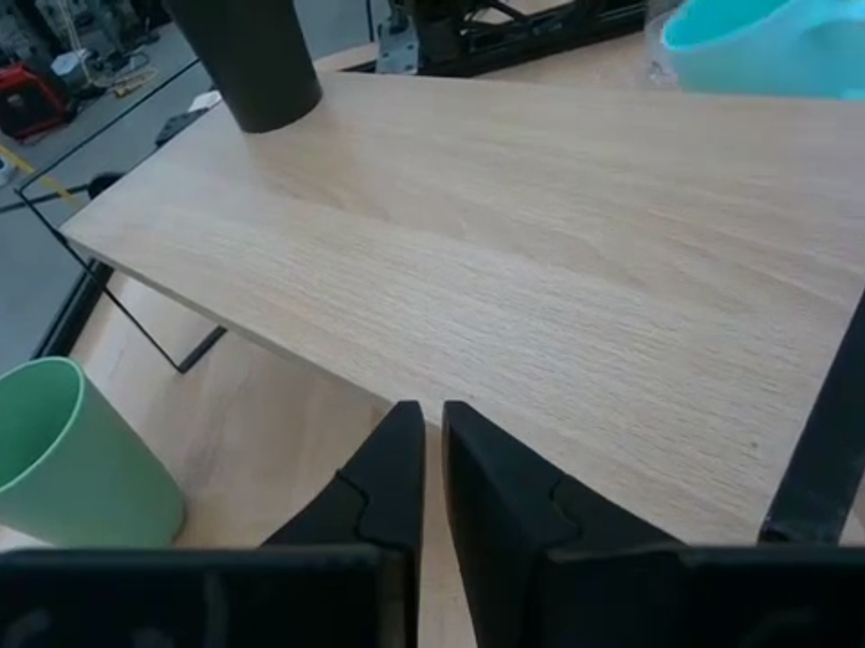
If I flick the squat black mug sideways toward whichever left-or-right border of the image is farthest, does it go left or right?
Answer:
right
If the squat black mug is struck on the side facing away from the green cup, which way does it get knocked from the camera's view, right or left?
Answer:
left
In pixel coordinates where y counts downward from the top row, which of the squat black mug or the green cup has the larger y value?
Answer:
the green cup
